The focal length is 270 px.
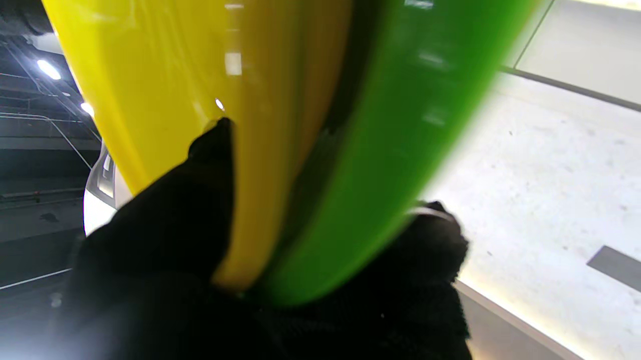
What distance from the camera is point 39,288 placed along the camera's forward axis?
92.68 inches

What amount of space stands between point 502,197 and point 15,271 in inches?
136.73

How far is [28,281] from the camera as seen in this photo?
7.666 feet

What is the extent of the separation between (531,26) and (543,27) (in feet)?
0.044

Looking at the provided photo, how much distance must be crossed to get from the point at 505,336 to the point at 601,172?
0.297 metres

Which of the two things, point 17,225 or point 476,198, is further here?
point 17,225

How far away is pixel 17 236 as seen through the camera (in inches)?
96.78

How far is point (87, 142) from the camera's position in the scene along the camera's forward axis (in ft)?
11.022

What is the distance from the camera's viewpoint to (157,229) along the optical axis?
62mm

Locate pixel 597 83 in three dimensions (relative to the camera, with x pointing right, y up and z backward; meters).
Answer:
(0.380, 0.133, -0.347)

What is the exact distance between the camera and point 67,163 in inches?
123.31

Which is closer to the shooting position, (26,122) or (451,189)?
(451,189)

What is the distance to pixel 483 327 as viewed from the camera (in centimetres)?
47.7

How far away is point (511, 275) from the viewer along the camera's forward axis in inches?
17.30

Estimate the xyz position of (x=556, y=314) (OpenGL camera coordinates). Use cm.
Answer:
(38.8, -19.7, -41.4)

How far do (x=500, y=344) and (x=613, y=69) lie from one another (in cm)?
44.4

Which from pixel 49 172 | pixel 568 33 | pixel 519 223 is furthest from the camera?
pixel 49 172
